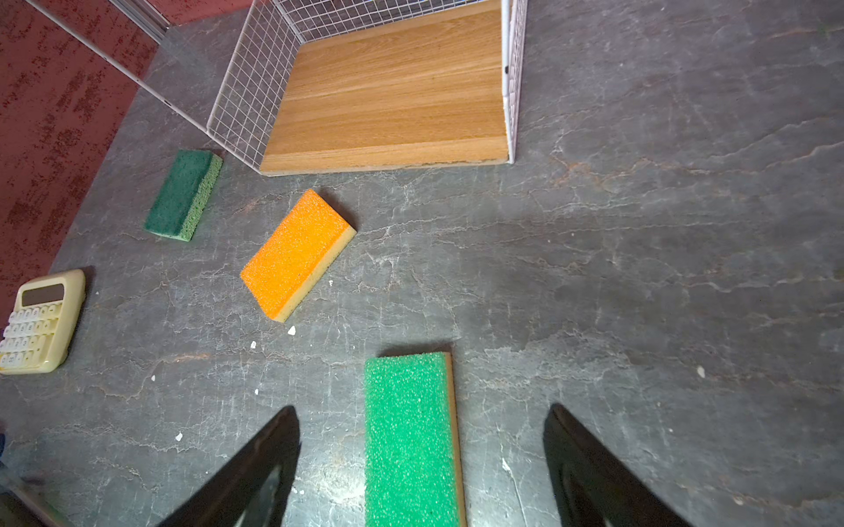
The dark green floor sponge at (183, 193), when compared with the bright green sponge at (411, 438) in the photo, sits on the left.
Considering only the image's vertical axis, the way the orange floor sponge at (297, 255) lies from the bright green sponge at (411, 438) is up.
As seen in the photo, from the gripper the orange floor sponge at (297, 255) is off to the left.
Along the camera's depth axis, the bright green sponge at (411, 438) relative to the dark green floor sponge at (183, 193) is closer.
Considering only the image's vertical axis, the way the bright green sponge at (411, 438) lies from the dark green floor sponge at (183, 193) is down.
